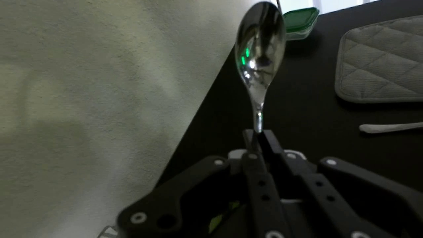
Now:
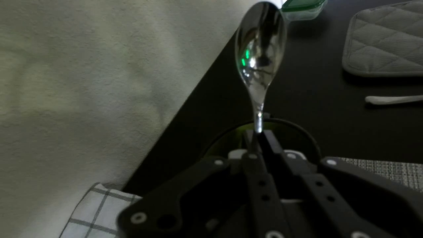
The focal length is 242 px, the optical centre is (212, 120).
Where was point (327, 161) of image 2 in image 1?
on the gripper
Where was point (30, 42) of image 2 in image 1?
[35, 106]
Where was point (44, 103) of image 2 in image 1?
[52, 160]
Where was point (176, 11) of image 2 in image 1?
[170, 46]
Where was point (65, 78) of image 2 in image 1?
[70, 133]
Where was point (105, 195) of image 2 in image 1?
out of view
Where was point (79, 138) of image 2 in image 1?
[87, 186]
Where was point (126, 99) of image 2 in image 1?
[129, 140]
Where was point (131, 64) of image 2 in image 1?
[131, 106]
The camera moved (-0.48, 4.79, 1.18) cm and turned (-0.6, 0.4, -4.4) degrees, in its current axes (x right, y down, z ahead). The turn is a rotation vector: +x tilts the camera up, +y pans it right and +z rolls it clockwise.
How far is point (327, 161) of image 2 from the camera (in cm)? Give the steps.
Same point in image 1: it moves with the camera, so can't triangulate
Depth by eye: about 12.2 cm
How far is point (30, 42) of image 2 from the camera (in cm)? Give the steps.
Same point in image 1: (35, 106)
Lens distortion: small
With the camera's turn undone = (35, 106) rotated by (0.6, -0.4, 4.4) degrees = (34, 90)
Shift in y = 90 - 42 = 48 px
Pixels from centre = 90 - 120 = -30 px
Depth = (focal length * move down - pixels from centre * move ahead) / shift = (242 * 4.79 - (-30) * 1.18) / 48 = (1159.18 - (-35.4)) / 48 = 1194.58 / 48 = 24.9 cm
